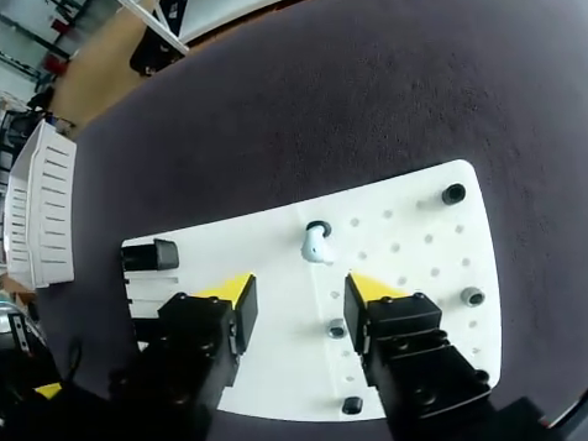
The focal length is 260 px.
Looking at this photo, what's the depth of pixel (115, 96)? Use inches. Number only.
59.9
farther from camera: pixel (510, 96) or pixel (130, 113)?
pixel (130, 113)
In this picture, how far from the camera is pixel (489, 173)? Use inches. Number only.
5.1
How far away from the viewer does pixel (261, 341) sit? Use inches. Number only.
6.5
